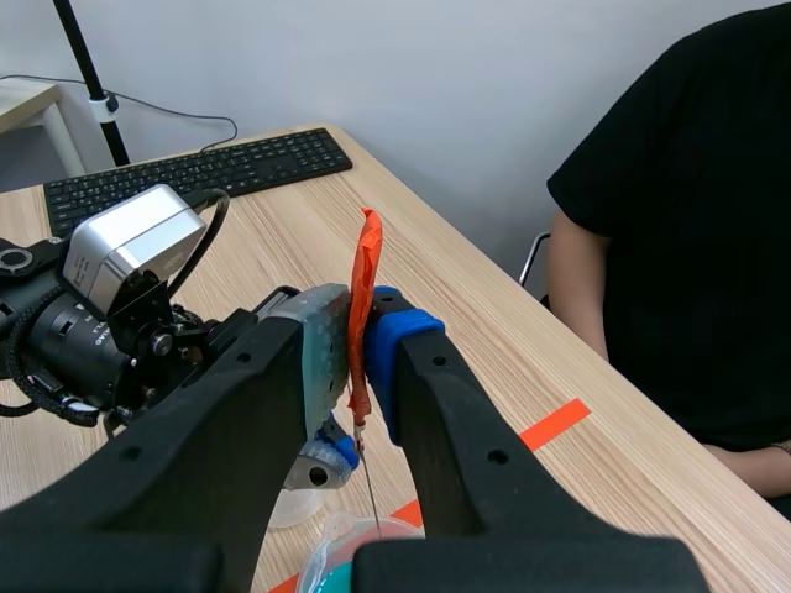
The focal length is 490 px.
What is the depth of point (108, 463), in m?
0.061
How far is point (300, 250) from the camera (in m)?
0.621
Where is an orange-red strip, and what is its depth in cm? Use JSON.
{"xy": [575, 410], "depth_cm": 47.6}
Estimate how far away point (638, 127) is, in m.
0.575
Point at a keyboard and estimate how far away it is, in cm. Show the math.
Pixel: (256, 166)
Edge pixels: (48, 211), (341, 150)
Apparent span = sqrt((341 - 48)^2 + (211 - 150)^2) = 299 px
Actual span ≈ 41.2 cm
Distance = focal length * actual span / apparent span = 490 * 41.2 / 299 = 67.5 cm
